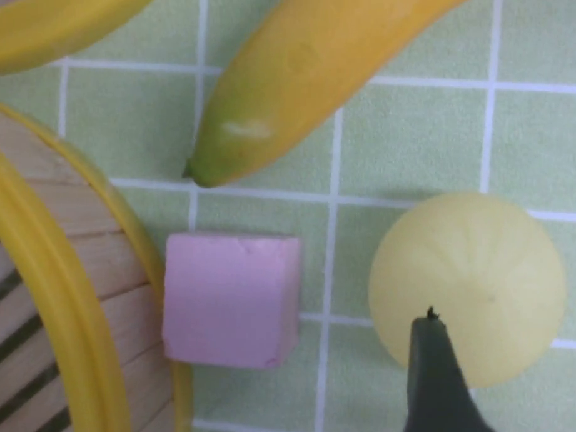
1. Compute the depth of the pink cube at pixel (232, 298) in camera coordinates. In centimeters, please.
Maybe 16.0 centimeters.
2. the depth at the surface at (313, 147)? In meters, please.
Maybe 0.193 meters.
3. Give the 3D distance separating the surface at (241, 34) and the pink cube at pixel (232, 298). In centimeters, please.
It's about 9.2 centimeters.
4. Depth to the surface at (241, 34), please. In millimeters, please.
The surface at (241, 34) sits about 194 millimeters away.
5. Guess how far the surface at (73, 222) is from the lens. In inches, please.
6.0 inches or so.
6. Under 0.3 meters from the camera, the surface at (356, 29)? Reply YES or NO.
YES
